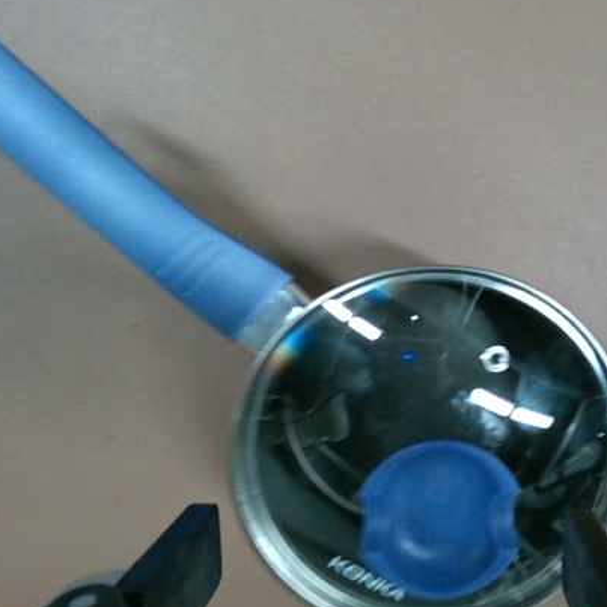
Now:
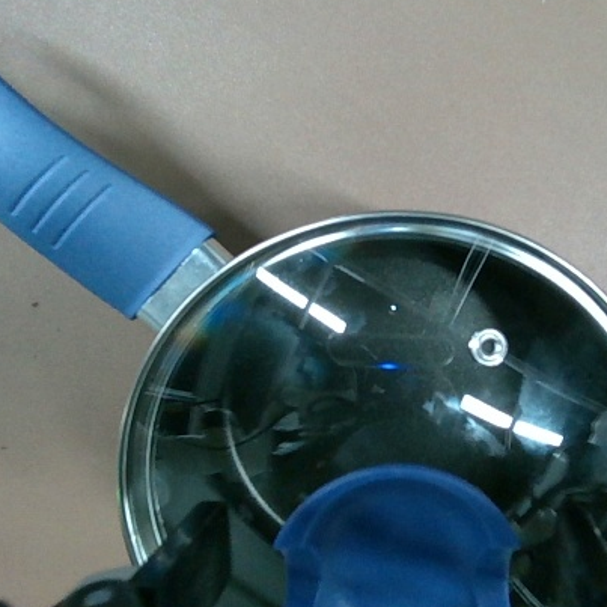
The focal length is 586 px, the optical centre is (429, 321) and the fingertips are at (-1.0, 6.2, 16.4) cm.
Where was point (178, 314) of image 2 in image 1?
[274, 339]
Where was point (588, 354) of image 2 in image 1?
[566, 361]
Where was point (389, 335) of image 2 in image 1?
[426, 351]
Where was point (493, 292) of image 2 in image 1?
[499, 316]
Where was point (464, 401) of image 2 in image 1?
[479, 395]
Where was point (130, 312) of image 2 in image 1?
[232, 336]
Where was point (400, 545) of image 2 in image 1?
[440, 493]
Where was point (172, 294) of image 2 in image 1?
[266, 323]
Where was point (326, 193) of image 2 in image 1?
[362, 233]
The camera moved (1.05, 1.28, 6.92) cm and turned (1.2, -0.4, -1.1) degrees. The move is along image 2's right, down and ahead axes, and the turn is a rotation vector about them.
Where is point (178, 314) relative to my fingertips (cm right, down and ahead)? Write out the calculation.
Match in image 1: (274, 339)
Lens distortion: small
With the camera's turn undone = (274, 339) rotated by (-1.2, 0.4, 1.1) degrees = (278, 348)
Parallax in x = 278 − 178 = 100 px
Pixels from centre = 278 − 429 = -151 px
Depth = (focal length × move right − pixels from centre × move ahead) / parallax = (586 × 1.05 − (-151) × 6.92) / 100 = (615.3 − (-1044.92)) / 100 = 1660.22 / 100 = 16.6 cm
Right of the camera = (x − centre x) × depth / focal length = (178 − 429) × 16.6 / 586 = -7.1 cm
Down from the camera = (y − centre y) × depth / focal length = (314 − 321) × 16.6 / 586 = -0.2 cm
From the fingertips = (right, down, depth) − fingertips = (-7.1, -0.2, 16.6) − (-1.0, 6.2, 16.4) = (-6.1, -6.4, 0.2) cm
Is that point where the fingertips would close? no
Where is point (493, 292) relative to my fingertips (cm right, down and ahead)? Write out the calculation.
Match in image 1: (499, 316)
Lens distortion: small
With the camera's turn undone = (499, 316) rotated by (-1.2, 0.4, 1.1) degrees = (503, 330)
Parallax in y = 330 − 292 = 38 px
Pixels from centre = 330 − 321 = 9 px
Depth = (focal length × move down − pixels from centre × move ahead) / parallax = (586 × 1.28 − 9 × 6.92) / 38 = (750.08 − 62.28) / 38 = 687.8 / 38 = 18.1 cm
Right of the camera = (x − centre x) × depth / focal length = (493 − 429) × 18.1 / 586 = 2.0 cm
Down from the camera = (y − centre y) × depth / focal length = (292 − 321) × 18.1 / 586 = -0.9 cm
From the fingertips = (right, down, depth) − fingertips = (2.0, -0.9, 18.1) − (-1.0, 6.2, 16.4) = (3.0, -7.1, 1.7) cm
Is that point where the fingertips would close? no
